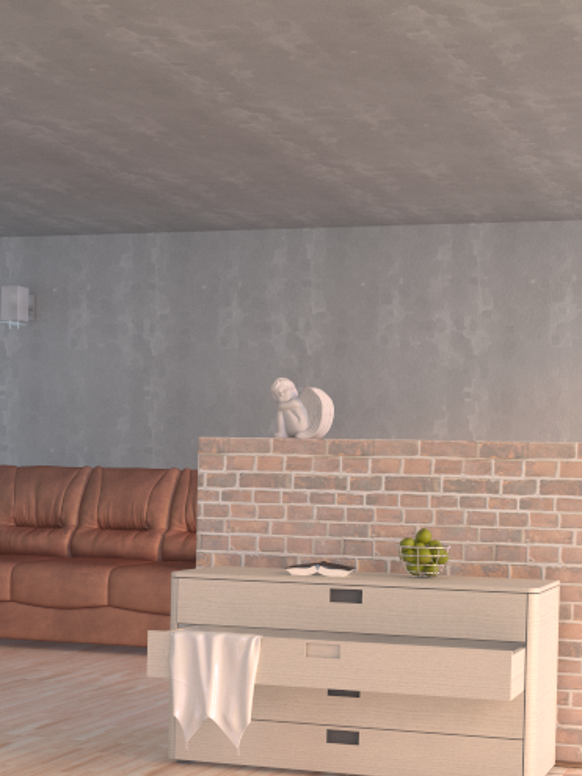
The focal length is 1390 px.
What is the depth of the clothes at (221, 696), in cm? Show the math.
Edges: (237, 633), (237, 749)
Physical span ≈ 34.9 cm
Span in pixels = 749 - 633 = 116 px
Depth = focal length * physical span / span in pixels = 1390 * 34.9 / 116 = 418.2 cm
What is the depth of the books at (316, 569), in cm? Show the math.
Edges: (287, 567), (355, 570)
Physical span ≈ 22.1 cm
Span in pixels = sqrt((355 - 287)^2 + (570 - 567)^2) = 68 px
Depth = focal length * physical span / span in pixels = 1390 * 22.1 / 68 = 451.8 cm
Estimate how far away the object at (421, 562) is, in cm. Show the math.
Edges: (400, 559), (448, 559)
Physical span ≈ 15.5 cm
Span in pixels = 448 - 400 = 48 px
Depth = focal length * physical span / span in pixels = 1390 * 15.5 / 48 = 448.9 cm
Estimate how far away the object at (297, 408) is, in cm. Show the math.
Edges: (277, 408), (333, 408)
Physical span ≈ 19.9 cm
Span in pixels = 333 - 277 = 56 px
Depth = focal length * physical span / span in pixels = 1390 * 19.9 / 56 = 493.9 cm
